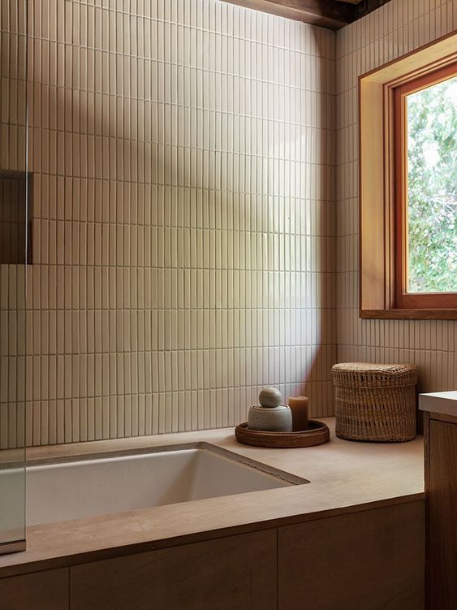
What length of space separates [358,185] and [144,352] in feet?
3.30

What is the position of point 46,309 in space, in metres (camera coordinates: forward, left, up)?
(2.04, 0.55, -0.01)

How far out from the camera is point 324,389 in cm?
254

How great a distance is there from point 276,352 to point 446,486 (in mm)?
992

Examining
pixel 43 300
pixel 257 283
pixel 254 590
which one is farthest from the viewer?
pixel 257 283

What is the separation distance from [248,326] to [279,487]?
0.79m

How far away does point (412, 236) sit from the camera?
240 cm

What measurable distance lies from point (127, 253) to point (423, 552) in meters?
1.23

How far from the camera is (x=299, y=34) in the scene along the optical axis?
2.50 metres

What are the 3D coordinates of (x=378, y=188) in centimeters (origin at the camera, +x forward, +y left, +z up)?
(246, -55, 43)

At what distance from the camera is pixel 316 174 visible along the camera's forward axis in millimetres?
2541

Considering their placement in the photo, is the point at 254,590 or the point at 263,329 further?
the point at 263,329

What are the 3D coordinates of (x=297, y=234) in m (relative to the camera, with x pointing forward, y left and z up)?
(2.49, -0.26, 0.26)

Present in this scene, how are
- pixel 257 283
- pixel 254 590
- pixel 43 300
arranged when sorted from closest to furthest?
pixel 254 590, pixel 43 300, pixel 257 283

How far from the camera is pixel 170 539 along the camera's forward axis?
1258 mm

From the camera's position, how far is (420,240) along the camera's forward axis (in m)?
2.36

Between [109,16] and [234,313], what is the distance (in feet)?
3.46

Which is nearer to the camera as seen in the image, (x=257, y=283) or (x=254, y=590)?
(x=254, y=590)

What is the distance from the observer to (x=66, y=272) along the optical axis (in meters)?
2.06

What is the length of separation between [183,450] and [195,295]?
1.72 ft

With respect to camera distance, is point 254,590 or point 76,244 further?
point 76,244

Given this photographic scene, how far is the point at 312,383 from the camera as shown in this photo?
8.27ft

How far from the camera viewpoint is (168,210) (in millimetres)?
2230
